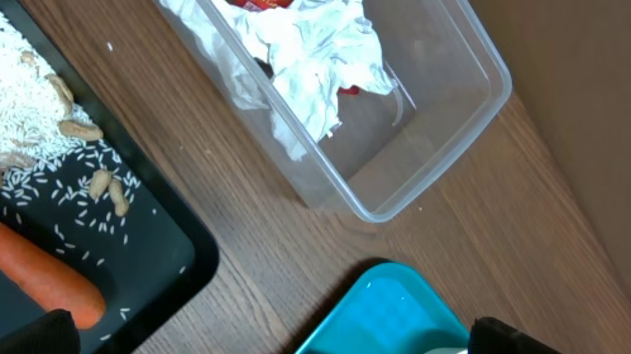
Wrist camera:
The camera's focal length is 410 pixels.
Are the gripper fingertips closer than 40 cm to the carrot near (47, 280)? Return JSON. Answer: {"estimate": true}
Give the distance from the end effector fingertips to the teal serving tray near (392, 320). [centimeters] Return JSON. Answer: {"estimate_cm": 32.5}
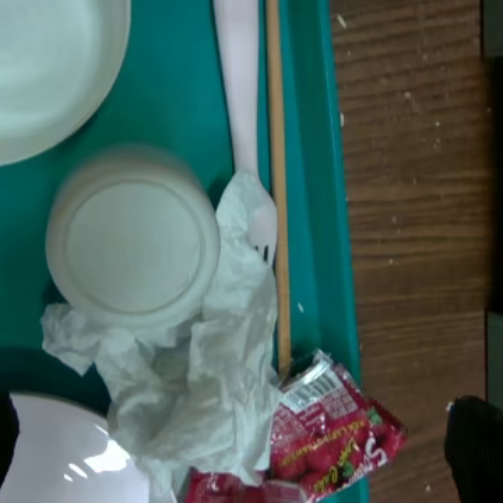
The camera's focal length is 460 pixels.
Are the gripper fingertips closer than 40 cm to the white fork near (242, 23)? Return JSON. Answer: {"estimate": true}
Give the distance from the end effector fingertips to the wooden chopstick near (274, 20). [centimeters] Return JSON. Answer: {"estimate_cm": 19.0}
